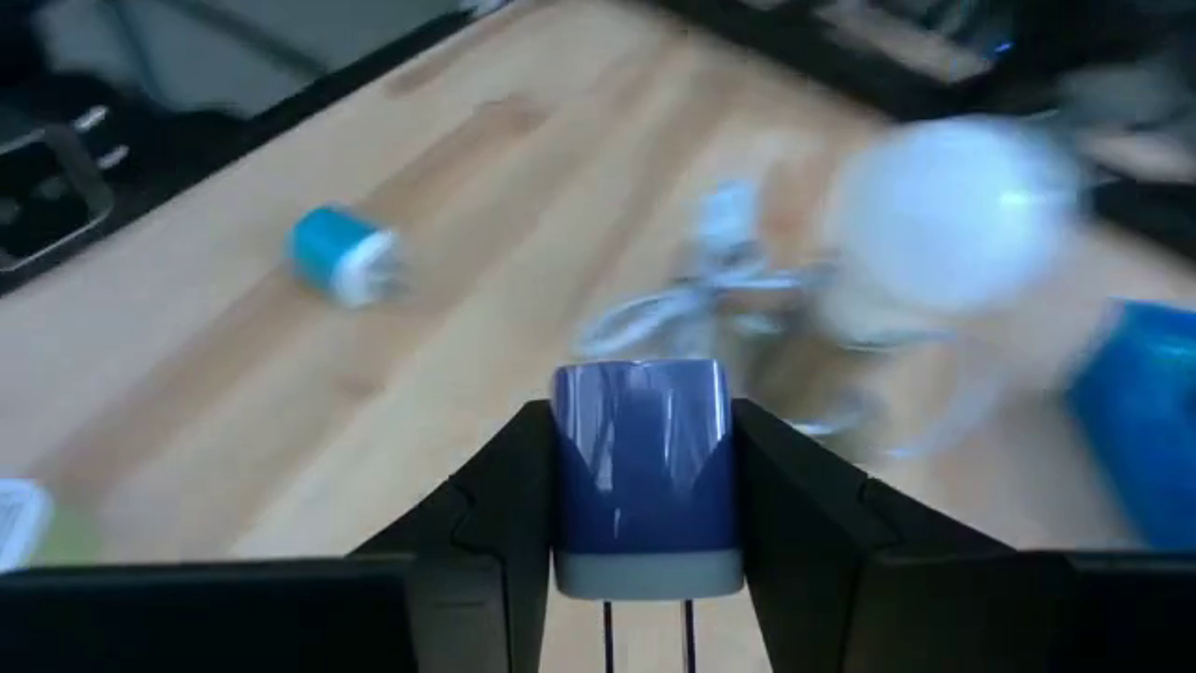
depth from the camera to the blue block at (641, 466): 8.8 cm.
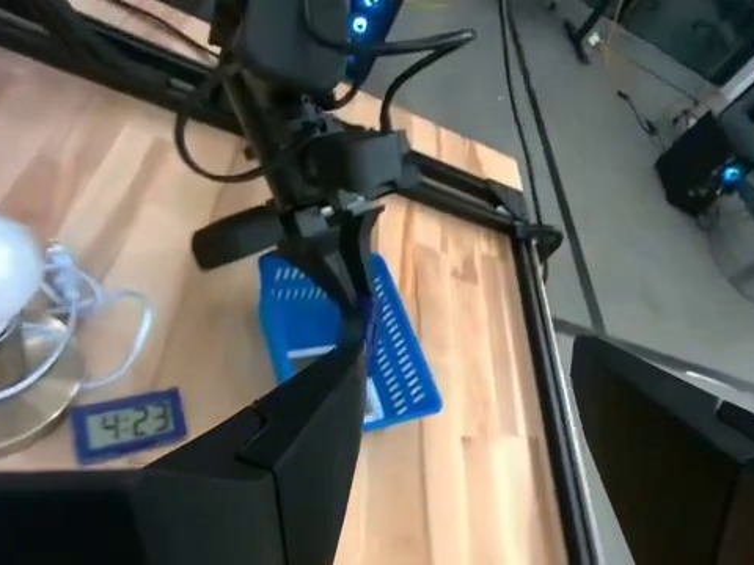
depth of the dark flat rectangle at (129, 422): 32.7 cm.
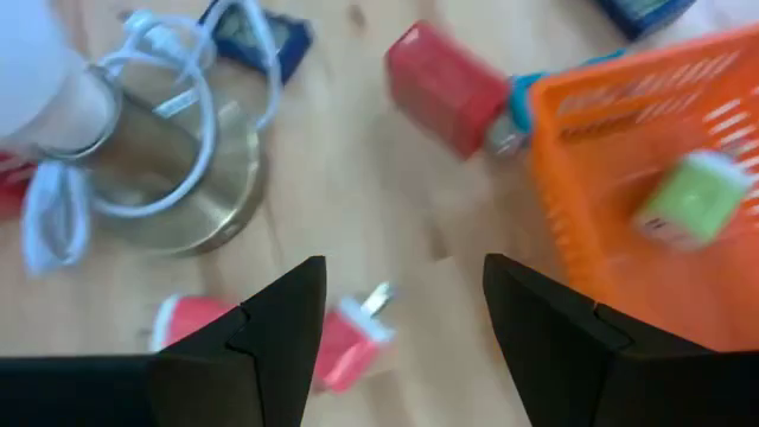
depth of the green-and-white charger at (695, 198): 16.7 cm.
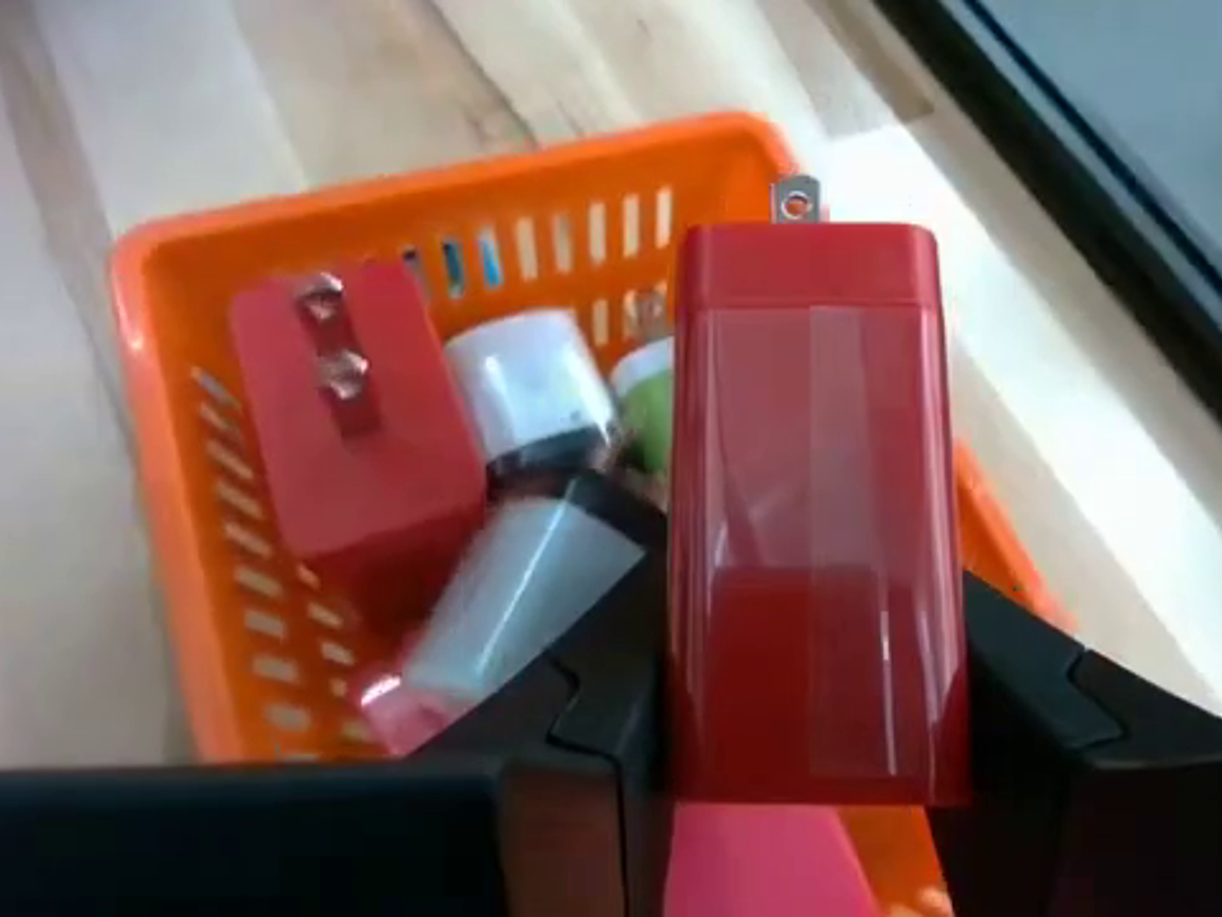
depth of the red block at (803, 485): 7.8 cm.
